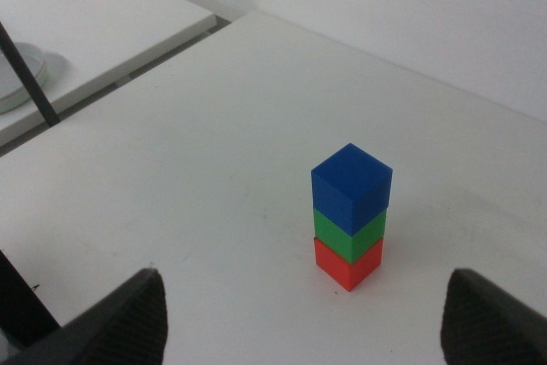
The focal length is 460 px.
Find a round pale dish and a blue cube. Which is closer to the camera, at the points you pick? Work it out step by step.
Round pale dish: at (1, 78), depth ≈ 77.7 cm
Blue cube: at (349, 188), depth ≈ 37.8 cm
Comparison: 37.8 < 77.7
Closer to the camera: blue cube
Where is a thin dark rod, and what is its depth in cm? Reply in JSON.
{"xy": [16, 62], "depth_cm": 63.8}
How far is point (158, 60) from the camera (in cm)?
86.3
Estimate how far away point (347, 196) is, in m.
0.374
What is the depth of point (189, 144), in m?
0.650
